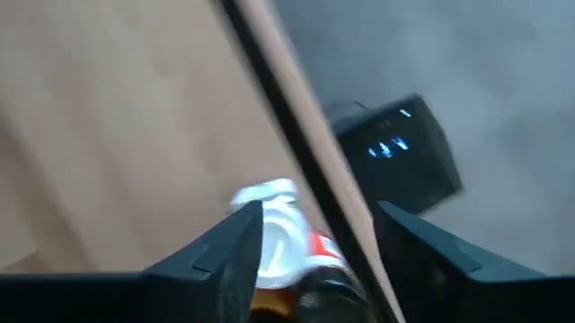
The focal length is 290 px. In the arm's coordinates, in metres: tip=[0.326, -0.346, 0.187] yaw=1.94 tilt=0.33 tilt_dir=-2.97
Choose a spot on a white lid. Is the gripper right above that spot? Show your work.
White lid: at (286, 225)
Spot straight below the gripper: (294, 178)
Error right in the image ≈ -0.011 m
Error up in the image ≈ -0.015 m
Image right, in the arm's axes = (cos(yaw), sin(yaw)) = (cos(1.94), sin(1.94)) = (-0.361, 0.933)
Image up, in the arm's axes = (-sin(yaw), cos(yaw)) = (-0.933, -0.361)
Move = error right × image right + error up × image up = -0.011 × (-0.361, 0.933) + (-0.015) × (-0.933, -0.361) = (0.018, -0.005) m
Target = tip + move = (0.326, -0.346) + (0.018, -0.005) = (0.344, -0.351) m
Distance to move = √(0.018² + (-0.005)²) = 0.019 m
Lined up (within 0.02 m)? 0.019 < 0.02, so yes
